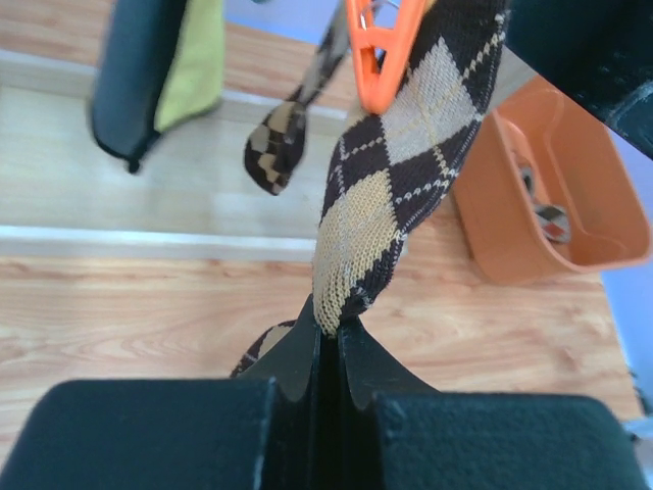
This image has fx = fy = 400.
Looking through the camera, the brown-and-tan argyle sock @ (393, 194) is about 10.8 centimeters away.
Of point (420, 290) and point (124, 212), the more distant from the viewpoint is point (420, 290).
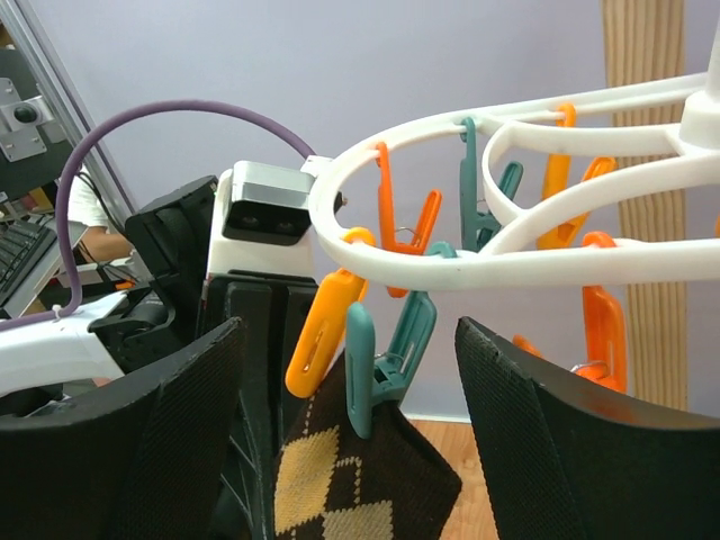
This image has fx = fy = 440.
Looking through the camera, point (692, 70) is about 39.0 centimeters away.
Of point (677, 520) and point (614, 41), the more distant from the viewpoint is point (614, 41).
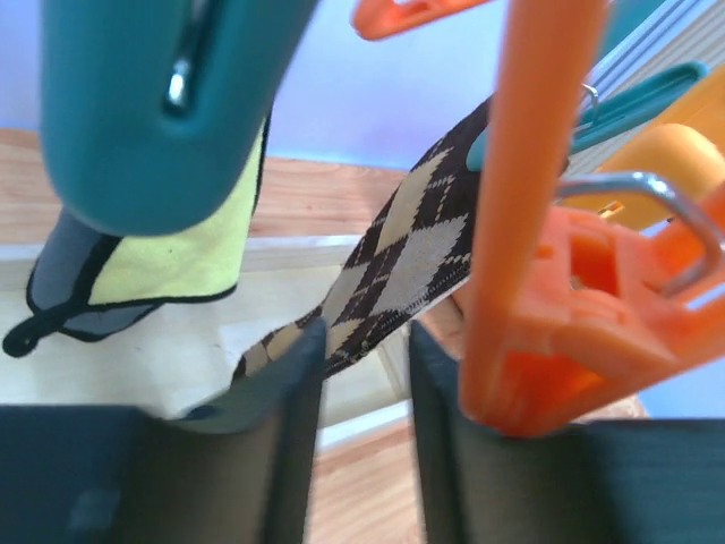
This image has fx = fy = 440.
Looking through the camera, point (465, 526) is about 7.0 centimeters away.
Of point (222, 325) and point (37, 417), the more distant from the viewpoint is point (222, 325).
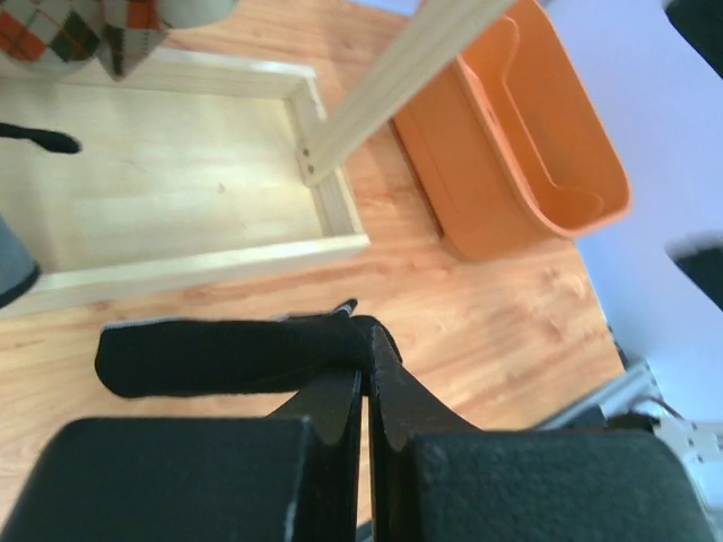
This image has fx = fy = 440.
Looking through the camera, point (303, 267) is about 50.3 centimeters away.
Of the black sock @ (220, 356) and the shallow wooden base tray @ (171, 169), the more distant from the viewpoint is the shallow wooden base tray.
